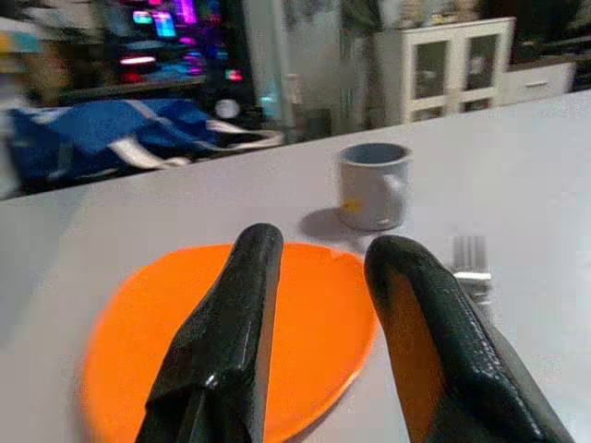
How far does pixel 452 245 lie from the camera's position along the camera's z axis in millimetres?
366

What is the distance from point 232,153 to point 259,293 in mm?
765

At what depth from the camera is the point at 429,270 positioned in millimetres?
76

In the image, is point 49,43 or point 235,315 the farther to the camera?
point 49,43

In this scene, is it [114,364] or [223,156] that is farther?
[223,156]

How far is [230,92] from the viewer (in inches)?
37.76

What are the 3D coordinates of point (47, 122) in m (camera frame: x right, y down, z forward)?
(-0.457, -0.183, 0.682)

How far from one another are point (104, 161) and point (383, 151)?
554 mm

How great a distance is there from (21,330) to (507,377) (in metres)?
0.377

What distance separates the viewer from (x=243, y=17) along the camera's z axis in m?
1.100

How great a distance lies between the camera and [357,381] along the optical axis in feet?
0.775

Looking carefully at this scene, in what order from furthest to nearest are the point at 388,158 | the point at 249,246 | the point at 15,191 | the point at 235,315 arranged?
1. the point at 15,191
2. the point at 388,158
3. the point at 249,246
4. the point at 235,315

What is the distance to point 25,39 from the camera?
75.5 centimetres

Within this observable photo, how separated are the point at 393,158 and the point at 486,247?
13.4cm

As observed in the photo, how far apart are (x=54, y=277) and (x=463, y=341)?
433 mm

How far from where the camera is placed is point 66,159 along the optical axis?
0.709 meters

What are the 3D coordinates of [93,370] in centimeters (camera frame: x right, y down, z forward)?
(-13.8, 10.0, 25.3)

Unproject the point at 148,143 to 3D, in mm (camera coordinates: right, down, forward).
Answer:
(-310, -162, 773)

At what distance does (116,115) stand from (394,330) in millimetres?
779

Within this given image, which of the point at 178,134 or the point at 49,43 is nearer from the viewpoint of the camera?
the point at 178,134

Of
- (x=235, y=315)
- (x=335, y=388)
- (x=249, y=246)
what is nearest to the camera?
(x=235, y=315)

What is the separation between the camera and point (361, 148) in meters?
0.430

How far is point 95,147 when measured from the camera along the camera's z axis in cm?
69.8
